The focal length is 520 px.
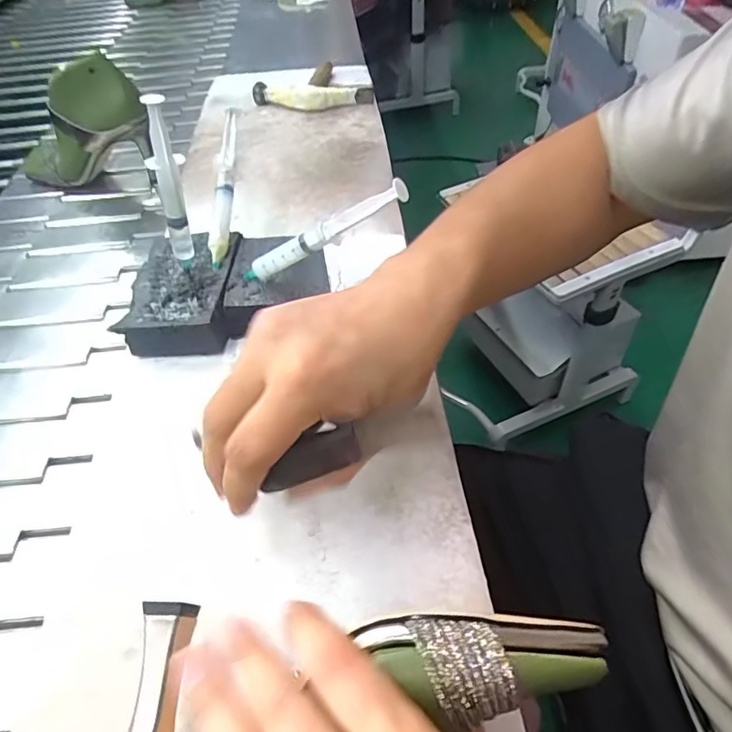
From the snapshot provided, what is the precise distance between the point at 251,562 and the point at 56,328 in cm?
38.2

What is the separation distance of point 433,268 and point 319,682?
0.649ft

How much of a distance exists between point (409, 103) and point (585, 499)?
7.193 feet

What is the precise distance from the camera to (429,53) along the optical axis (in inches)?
88.64

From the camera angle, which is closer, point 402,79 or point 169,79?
point 169,79

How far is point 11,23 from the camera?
1498 mm

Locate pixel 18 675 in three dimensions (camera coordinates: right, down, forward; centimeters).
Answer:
(-21.9, 19.5, 32.9)

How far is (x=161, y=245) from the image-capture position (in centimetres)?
47.9

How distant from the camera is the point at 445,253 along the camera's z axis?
288mm

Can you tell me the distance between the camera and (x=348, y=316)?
0.25 metres

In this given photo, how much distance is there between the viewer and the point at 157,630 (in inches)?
9.51

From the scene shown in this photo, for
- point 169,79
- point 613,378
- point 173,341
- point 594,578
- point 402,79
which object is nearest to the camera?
point 173,341

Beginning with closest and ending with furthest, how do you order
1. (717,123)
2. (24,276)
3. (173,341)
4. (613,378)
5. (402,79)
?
(717,123) < (173,341) < (24,276) < (613,378) < (402,79)

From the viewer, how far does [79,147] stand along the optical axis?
695 mm

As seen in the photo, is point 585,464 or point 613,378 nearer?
point 585,464

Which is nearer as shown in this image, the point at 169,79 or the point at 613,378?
the point at 169,79

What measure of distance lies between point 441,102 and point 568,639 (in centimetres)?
254.0

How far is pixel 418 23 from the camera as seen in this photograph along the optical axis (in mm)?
2088

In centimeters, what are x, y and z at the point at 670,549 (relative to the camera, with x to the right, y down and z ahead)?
(19.1, 11.5, 32.7)

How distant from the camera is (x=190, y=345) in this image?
0.42m

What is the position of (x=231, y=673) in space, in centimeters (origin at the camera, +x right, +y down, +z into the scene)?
(-5.4, 12.3, 20.8)

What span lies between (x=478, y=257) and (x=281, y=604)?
0.732 ft

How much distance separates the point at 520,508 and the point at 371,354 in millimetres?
331
